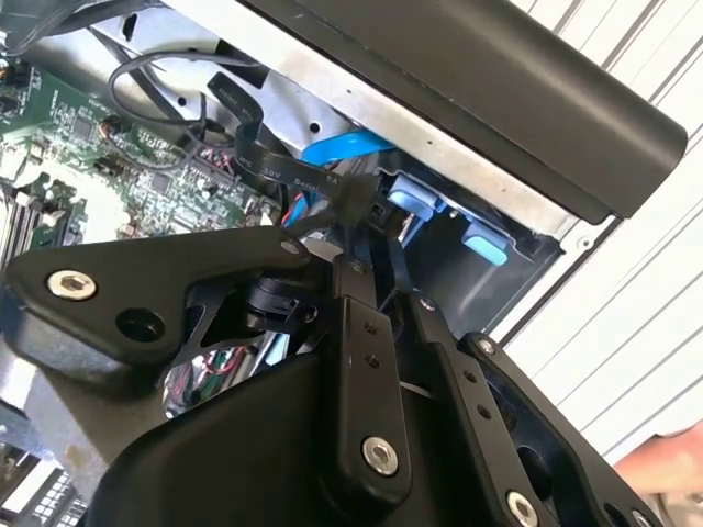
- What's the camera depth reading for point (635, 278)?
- About 32.0 cm.
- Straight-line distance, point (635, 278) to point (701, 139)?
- About 10.2 cm.
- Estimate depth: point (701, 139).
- About 27.5 cm.
